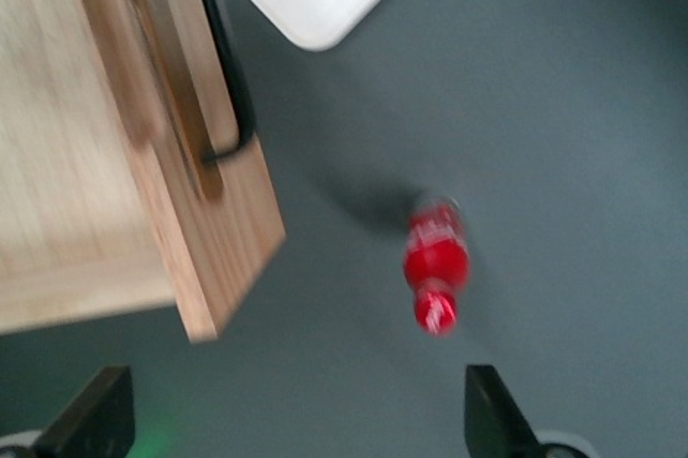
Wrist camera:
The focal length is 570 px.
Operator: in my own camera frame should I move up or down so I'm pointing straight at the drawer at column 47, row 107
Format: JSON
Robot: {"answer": "up"}
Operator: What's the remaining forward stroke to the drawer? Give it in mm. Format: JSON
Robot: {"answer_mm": 212}
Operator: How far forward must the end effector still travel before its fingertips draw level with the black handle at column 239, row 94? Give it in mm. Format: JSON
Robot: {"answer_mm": 130}
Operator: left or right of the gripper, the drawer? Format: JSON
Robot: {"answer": "left"}
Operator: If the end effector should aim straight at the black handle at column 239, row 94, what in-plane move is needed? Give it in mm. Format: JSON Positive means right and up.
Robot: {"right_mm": -34, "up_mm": 80}
